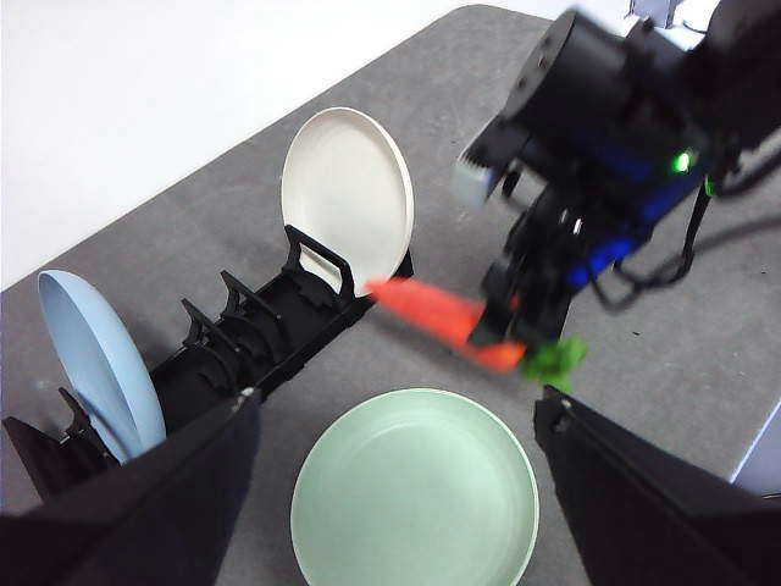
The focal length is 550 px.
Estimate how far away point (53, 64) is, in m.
0.668
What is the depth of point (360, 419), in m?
0.510
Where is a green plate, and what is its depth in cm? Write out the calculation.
Position in the image: (416, 493)
Edges: (295, 487), (536, 487)
Apparent size = 536 - 295 = 241 px
Real size: about 20.1 cm
Depth = focal length * real size / apparent size = 550 * 20.1 / 241 = 45.9 cm
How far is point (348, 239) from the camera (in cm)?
61.2
